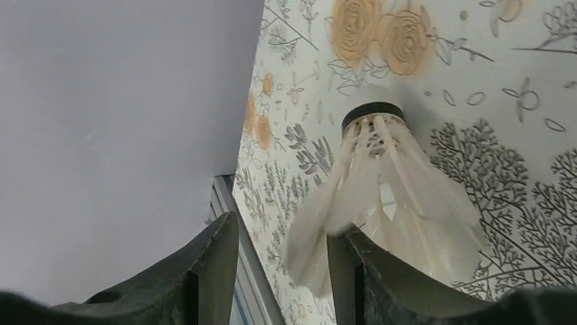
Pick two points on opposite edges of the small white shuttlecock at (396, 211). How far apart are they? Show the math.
Actual size ≈ 5.9 cm
Edge pixels: (327, 179), (478, 250)
Apparent size = √((478 − 327)² + (250 − 179)²) = 167 px
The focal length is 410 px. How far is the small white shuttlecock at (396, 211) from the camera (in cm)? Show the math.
Distance = focal length × actual size ÷ apparent size = 410 × 5.9 ÷ 167 = 14.5 cm
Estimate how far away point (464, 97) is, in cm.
14.6
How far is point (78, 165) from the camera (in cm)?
40.1
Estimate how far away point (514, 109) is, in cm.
12.9
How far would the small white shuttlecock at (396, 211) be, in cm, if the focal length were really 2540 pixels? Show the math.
Distance = focal length × actual size ÷ apparent size = 2540 × 5.9 ÷ 167 = 89.7 cm
